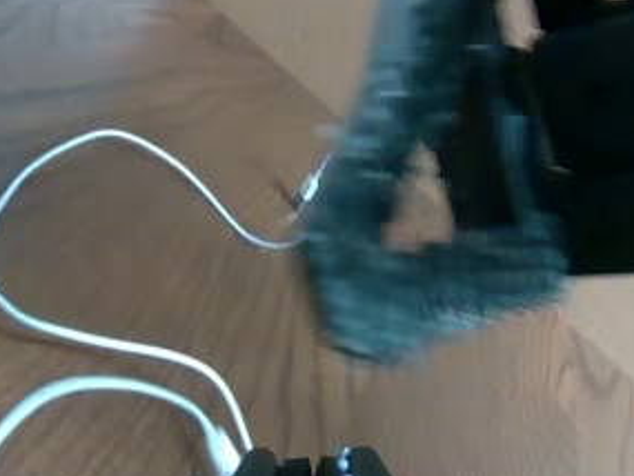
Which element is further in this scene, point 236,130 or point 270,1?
point 270,1

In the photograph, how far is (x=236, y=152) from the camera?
53.6 cm

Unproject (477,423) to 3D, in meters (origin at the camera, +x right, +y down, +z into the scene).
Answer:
(0.107, 0.124, 0.484)

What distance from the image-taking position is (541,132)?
0.451 ft

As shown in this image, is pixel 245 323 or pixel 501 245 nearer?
pixel 501 245

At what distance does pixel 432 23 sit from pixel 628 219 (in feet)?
0.182

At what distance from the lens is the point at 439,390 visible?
482 millimetres

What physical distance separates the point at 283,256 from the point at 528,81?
0.349m

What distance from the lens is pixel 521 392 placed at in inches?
21.96

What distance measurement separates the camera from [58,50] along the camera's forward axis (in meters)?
0.475

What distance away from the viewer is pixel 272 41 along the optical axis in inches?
28.20

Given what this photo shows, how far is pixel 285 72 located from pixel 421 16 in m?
0.629

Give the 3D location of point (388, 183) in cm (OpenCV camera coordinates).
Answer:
(0.8, -0.7, 8.7)

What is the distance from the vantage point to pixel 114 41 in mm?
536

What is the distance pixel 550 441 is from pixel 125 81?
1.316 feet

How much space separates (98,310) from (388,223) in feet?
0.908

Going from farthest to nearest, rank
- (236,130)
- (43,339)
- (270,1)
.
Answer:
1. (270,1)
2. (236,130)
3. (43,339)

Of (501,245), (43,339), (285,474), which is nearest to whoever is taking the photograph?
(285,474)

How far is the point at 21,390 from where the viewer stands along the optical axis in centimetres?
28.1

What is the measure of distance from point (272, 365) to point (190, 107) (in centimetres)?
23.3

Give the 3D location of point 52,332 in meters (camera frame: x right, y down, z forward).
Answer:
(-0.114, 0.041, 0.311)

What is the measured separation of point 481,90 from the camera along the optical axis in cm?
11.7

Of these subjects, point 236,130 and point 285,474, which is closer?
point 285,474
